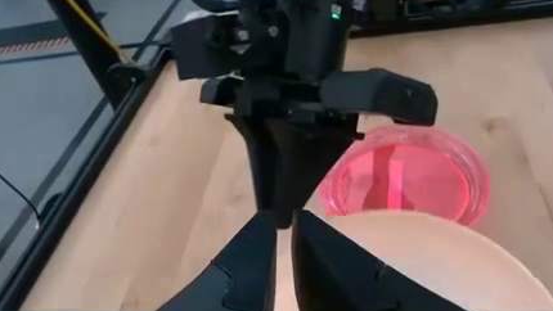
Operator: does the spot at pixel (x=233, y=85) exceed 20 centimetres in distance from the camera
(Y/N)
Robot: Y
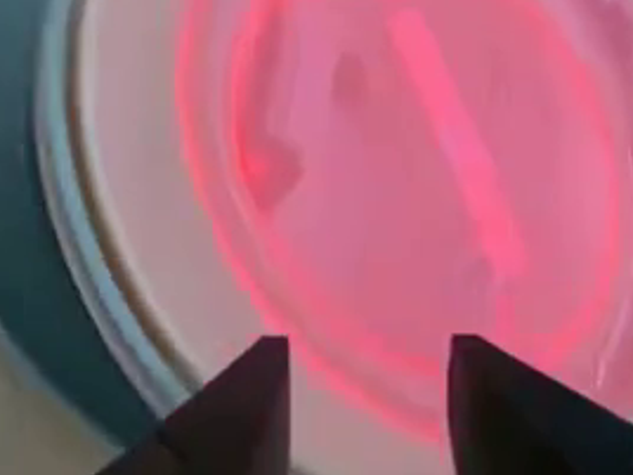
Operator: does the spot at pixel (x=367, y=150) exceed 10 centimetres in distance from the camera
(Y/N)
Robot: Y
